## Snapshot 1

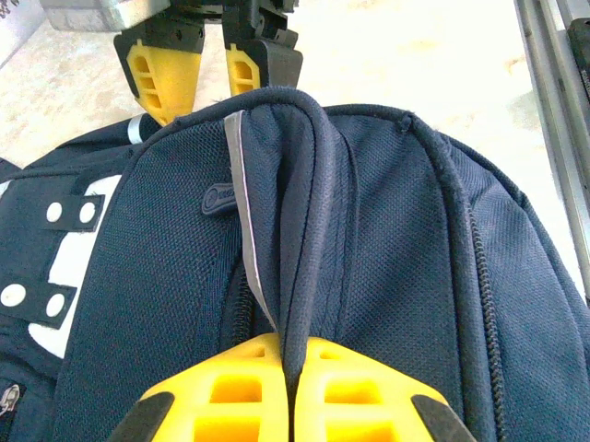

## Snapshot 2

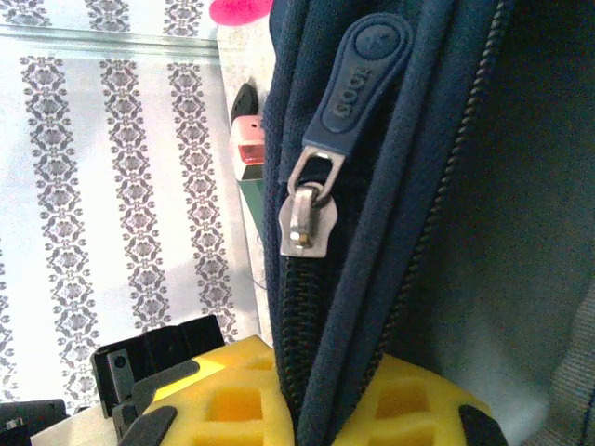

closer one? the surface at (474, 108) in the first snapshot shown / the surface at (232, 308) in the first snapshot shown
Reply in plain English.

Of the surface at (474, 108) in the first snapshot shown and the surface at (232, 308) in the first snapshot shown, the camera is closer to the surface at (232, 308) in the first snapshot shown.

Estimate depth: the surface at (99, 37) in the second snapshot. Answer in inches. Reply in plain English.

The range from the camera to the surface at (99, 37) in the second snapshot is 28.5 in.

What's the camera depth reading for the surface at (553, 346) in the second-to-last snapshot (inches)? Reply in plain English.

The estimated depth of the surface at (553, 346) in the second-to-last snapshot from the camera is 3.7 in.

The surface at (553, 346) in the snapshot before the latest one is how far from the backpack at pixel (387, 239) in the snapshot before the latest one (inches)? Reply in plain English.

Taking depth into account, the backpack at pixel (387, 239) in the snapshot before the latest one and the surface at (553, 346) in the snapshot before the latest one are 2.0 in apart.

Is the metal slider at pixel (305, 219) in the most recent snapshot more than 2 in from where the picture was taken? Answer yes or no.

Yes

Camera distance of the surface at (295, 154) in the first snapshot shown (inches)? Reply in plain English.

The depth of the surface at (295, 154) in the first snapshot shown is 3.9 in.

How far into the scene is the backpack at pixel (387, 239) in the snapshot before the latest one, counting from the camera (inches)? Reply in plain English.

Relative to the camera, the backpack at pixel (387, 239) in the snapshot before the latest one sits at a depth of 4.0 in.

